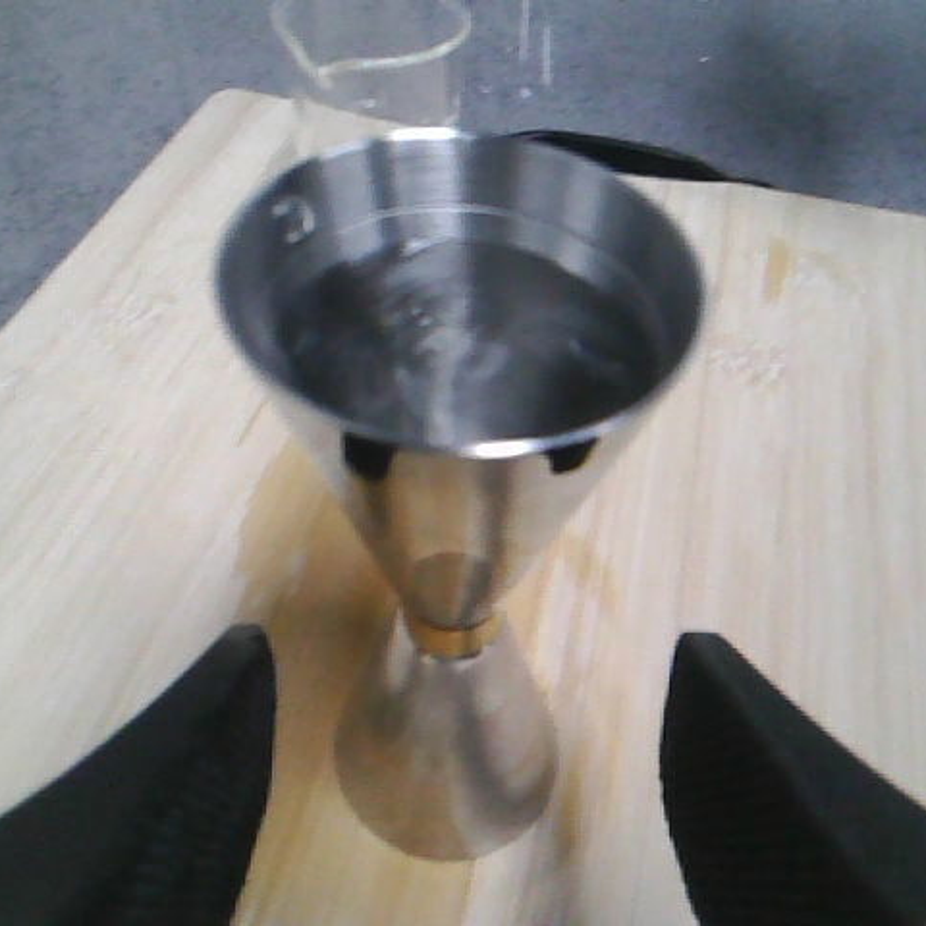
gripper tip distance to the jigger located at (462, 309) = 2 in
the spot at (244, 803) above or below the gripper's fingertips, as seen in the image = below
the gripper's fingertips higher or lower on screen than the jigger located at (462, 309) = lower
